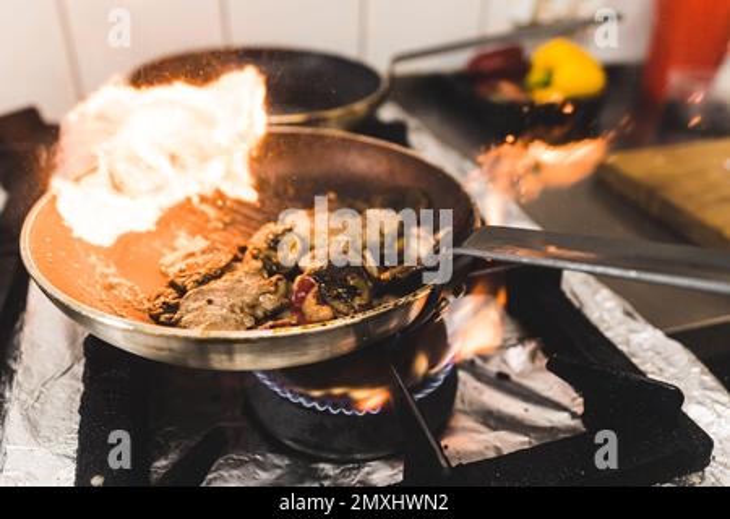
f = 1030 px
Of the pan rim at <227, 334> and the frying pan at <318, 73>, the object with the longer maximum extent is the frying pan.
The estimate for the length of the food in pan at <281, 281> is 18.6 cm.
The breadth of the yellow bell pepper is about 7.6 cm.
The real-world length of the metal frying pan handle at <495, 39> comes to approximately 23.2 cm.
